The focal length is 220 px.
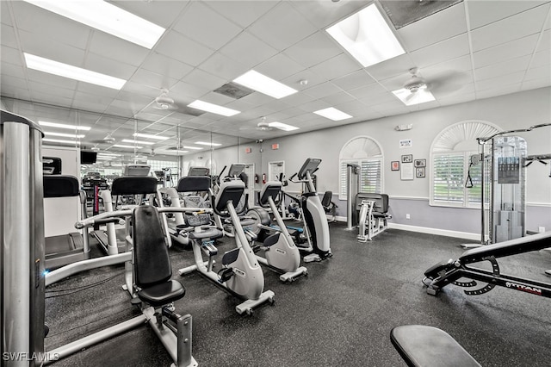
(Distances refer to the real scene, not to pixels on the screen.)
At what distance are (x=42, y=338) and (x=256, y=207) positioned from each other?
3680 millimetres

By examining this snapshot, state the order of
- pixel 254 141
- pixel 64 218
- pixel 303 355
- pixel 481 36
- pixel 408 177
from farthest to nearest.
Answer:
1. pixel 254 141
2. pixel 408 177
3. pixel 64 218
4. pixel 481 36
5. pixel 303 355

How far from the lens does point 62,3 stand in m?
2.21

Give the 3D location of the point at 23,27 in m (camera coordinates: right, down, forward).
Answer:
(-2.85, -1.77, 2.49)

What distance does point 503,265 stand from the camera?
3.38 meters

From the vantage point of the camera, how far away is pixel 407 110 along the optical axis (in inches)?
216

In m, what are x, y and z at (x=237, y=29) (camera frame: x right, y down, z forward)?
(-0.45, -1.80, 2.57)

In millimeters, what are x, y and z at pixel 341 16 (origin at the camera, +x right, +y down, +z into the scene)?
(716, -1811, 2387)

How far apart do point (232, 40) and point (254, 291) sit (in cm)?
296

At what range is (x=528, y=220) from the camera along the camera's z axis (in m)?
4.30

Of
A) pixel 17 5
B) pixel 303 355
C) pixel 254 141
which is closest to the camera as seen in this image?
pixel 303 355

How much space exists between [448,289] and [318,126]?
17.7 feet

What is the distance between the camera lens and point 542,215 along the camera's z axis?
414 centimetres

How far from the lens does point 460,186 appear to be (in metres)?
5.02

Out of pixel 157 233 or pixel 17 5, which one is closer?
pixel 157 233

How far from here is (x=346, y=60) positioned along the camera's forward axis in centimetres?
326

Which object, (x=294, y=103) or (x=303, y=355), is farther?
(x=294, y=103)

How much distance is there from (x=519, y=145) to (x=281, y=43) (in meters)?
4.66

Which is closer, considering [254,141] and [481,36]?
[481,36]

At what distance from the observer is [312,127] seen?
23.7ft

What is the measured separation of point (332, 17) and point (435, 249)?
4.33 meters

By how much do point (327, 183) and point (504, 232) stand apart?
13.7ft

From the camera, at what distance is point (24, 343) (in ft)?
2.78
